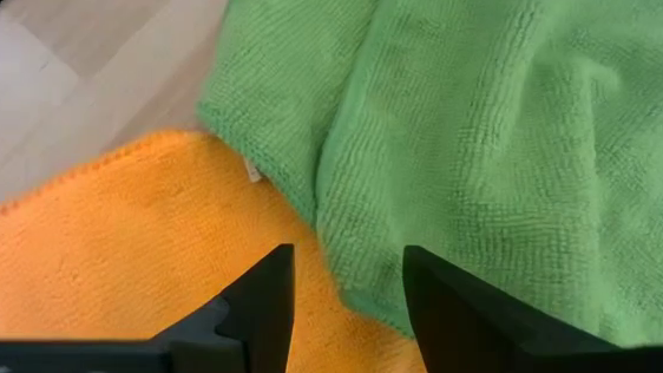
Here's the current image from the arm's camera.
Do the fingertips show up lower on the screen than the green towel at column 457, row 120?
Yes.

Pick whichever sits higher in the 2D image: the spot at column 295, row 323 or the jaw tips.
The jaw tips.

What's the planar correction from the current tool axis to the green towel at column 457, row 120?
0.040 m to the right; 0.038 m up.

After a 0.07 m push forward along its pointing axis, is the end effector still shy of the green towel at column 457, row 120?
No.

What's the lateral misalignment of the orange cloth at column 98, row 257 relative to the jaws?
0.073 m to the left.

